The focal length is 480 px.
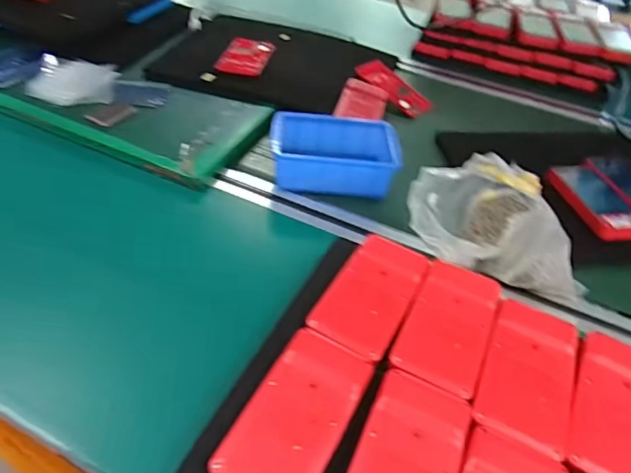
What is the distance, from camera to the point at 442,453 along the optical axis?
1.035 feet

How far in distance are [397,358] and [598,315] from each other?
0.257 m

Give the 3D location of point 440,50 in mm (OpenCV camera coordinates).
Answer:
(230, -344, 883)

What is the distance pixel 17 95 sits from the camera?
24.37 inches

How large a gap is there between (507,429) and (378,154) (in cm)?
37.5

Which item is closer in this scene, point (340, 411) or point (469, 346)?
point (340, 411)

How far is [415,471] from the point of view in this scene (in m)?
0.306

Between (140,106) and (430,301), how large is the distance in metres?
0.456

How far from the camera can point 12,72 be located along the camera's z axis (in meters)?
0.654

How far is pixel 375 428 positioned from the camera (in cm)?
32.2

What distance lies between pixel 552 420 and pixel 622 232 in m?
0.300

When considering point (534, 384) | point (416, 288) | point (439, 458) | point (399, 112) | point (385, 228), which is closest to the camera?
point (439, 458)

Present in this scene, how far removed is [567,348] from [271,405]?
0.756 ft

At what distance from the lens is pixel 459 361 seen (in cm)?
36.5

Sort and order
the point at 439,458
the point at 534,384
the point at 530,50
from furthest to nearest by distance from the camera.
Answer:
the point at 530,50 > the point at 534,384 > the point at 439,458

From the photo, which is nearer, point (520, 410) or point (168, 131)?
point (520, 410)

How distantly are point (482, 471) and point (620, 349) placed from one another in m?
0.168

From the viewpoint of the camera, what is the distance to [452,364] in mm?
362

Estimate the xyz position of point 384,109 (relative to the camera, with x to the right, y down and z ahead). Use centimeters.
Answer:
(10.1, -18.6, 70.3)

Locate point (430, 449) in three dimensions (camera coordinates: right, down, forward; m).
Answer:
(0.074, 0.136, 0.316)

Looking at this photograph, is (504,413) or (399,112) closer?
(504,413)

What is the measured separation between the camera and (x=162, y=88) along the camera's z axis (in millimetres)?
671

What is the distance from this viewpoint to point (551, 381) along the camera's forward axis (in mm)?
361
